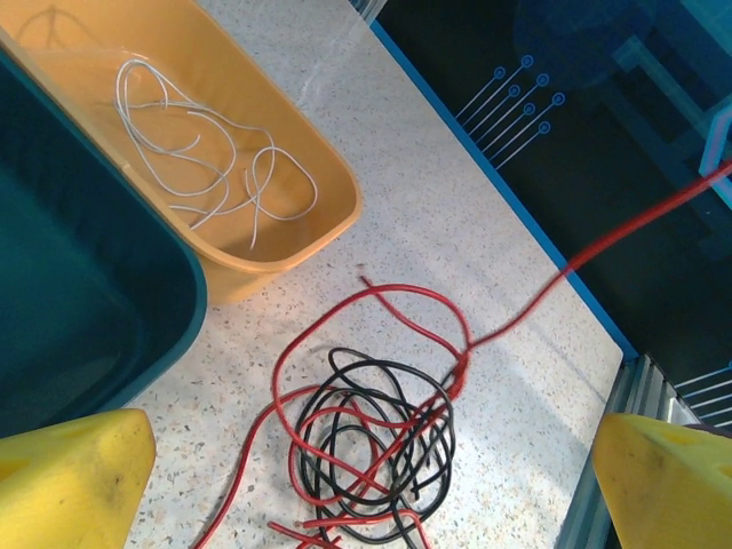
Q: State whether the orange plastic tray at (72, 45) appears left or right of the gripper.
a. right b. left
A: b
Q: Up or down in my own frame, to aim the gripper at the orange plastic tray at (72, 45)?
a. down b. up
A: b
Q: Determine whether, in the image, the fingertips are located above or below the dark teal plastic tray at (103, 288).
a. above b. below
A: b
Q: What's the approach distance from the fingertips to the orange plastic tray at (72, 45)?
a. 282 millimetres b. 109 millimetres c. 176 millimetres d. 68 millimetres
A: a
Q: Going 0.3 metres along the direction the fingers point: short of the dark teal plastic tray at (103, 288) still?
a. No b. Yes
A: a
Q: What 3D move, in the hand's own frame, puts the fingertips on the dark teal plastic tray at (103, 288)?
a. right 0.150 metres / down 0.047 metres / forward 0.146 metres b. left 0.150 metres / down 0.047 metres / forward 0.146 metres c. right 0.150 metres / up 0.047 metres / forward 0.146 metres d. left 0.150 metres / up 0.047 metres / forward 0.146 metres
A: b
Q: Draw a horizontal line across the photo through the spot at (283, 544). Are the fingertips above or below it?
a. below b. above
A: b
